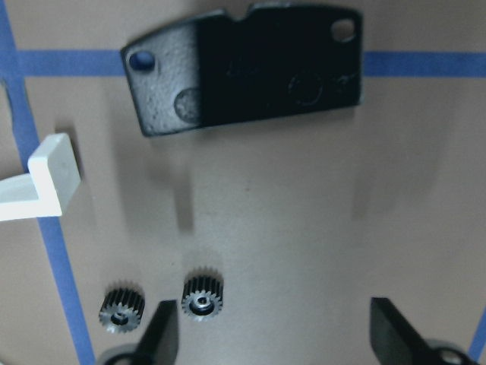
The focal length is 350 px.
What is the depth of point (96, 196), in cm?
16.5
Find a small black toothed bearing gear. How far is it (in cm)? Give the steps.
Position in the image: (201, 302)
Endpoints: (201, 321), (203, 275)
Size in the image = √((203 - 201)² + (321 - 275)²) = 46 px
True size ≈ 2.4 cm
Distance = focal length × true size / size in the image = 350 × 2.4 / 46 = 18.3 cm
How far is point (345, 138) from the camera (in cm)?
15.8
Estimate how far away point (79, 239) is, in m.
0.174
